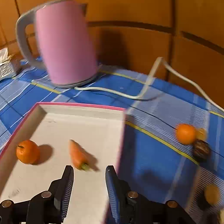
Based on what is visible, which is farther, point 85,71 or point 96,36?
point 96,36

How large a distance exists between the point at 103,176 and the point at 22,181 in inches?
5.11

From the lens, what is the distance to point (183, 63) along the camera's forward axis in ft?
1.084

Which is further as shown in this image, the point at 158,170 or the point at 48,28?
the point at 48,28

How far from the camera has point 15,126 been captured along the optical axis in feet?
0.820

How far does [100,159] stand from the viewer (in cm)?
19.0

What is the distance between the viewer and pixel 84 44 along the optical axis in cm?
29.4

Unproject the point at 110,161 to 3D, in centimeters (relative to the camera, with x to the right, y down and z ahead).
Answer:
(-0.1, 7.3, 18.7)

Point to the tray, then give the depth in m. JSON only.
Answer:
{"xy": [57, 108], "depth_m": 0.257}

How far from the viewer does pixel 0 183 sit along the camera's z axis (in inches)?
5.46

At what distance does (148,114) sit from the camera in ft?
0.883

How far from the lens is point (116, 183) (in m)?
0.082

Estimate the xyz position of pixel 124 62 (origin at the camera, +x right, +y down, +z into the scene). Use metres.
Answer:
(0.048, -0.168, 0.429)

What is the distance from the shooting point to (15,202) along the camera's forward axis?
0.124 meters

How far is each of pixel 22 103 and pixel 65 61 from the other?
6.67 inches

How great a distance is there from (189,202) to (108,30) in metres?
0.481

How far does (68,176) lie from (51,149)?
0.448ft

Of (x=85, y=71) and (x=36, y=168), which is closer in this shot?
(x=36, y=168)

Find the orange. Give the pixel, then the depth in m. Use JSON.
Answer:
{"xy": [186, 133], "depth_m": 0.204}

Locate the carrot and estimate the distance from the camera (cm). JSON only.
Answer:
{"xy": [78, 153], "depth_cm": 17.8}
